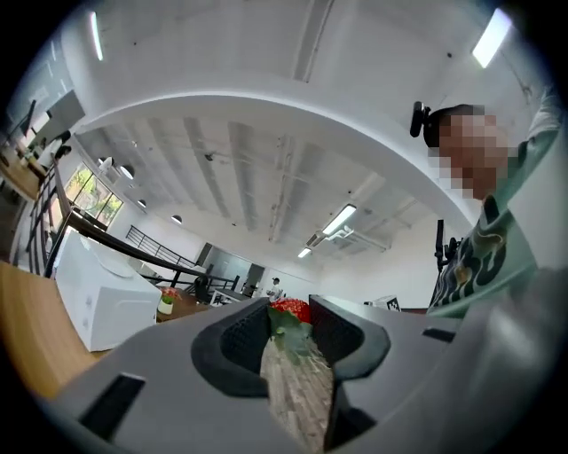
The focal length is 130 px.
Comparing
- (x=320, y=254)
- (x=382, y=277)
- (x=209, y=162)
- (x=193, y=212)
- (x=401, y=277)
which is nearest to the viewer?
(x=401, y=277)

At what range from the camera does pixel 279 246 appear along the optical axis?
21.058 ft

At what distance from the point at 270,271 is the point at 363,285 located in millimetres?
3964

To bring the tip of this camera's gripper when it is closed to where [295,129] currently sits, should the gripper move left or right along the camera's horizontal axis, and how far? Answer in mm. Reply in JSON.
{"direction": "right", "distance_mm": 47}

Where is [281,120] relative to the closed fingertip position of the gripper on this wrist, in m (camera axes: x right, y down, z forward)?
(-0.042, -0.785, 0.637)

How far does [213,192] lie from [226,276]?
3.945 meters

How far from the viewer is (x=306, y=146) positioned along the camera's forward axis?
2.137 m

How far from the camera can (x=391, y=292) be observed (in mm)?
2207

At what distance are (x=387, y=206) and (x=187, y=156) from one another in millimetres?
5470

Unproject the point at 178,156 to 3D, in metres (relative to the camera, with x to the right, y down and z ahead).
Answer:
(-3.533, -2.400, 3.364)

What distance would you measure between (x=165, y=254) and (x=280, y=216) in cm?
594.3

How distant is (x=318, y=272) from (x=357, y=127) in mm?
6117

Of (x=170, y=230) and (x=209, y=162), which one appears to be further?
(x=170, y=230)

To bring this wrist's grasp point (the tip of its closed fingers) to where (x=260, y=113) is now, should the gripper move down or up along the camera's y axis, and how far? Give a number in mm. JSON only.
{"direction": "up", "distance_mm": 845}

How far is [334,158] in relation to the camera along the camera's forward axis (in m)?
2.134

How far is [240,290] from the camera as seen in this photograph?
19.660 feet

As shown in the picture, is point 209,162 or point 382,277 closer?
point 382,277

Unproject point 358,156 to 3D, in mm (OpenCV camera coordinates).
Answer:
(496, -511, 804)

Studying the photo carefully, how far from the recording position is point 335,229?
2.924 m

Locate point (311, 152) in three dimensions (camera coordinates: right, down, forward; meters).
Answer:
(0.452, -1.390, 2.211)

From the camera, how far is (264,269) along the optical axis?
20.680ft

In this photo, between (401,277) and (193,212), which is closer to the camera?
(401,277)

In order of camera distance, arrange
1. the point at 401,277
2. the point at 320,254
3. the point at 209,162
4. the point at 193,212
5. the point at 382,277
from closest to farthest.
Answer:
the point at 401,277, the point at 382,277, the point at 209,162, the point at 320,254, the point at 193,212

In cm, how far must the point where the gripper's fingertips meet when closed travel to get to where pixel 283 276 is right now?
612.9

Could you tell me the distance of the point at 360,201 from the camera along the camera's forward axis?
253.4cm

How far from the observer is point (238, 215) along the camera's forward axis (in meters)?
5.790

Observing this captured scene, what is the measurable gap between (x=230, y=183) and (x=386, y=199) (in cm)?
429.5
